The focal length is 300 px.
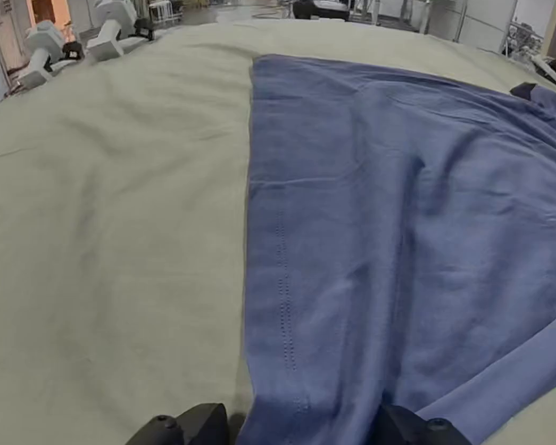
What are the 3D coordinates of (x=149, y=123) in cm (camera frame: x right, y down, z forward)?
(-12.3, -9.9, 27.0)

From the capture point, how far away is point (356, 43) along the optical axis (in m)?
0.55

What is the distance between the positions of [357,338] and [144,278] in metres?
0.11

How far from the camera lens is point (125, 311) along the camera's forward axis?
0.433 feet

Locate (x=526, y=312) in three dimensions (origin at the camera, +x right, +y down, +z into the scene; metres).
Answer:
(0.162, 0.051, 0.146)

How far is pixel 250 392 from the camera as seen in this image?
117 millimetres

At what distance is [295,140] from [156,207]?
11.2cm

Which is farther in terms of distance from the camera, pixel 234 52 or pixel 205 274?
pixel 234 52

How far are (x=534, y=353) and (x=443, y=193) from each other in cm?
12.1

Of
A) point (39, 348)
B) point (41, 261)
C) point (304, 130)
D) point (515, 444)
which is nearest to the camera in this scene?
point (515, 444)

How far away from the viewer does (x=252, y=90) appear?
1.009 ft

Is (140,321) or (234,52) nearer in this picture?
(140,321)

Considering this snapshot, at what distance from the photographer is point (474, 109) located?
0.32 meters

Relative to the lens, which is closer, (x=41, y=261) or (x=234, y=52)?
(x=41, y=261)

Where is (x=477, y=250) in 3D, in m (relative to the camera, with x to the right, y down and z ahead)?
(0.136, 0.014, 0.177)

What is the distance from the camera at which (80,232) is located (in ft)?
0.56

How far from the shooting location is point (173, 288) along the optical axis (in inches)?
5.52

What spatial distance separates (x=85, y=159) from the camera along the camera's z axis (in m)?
0.23

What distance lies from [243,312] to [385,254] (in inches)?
3.45

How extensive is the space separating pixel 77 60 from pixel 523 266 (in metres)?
1.06

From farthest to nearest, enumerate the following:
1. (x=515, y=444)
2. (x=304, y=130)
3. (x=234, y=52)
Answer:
1. (x=234, y=52)
2. (x=304, y=130)
3. (x=515, y=444)

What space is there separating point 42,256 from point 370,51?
1.869ft

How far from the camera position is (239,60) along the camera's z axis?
41.9 centimetres
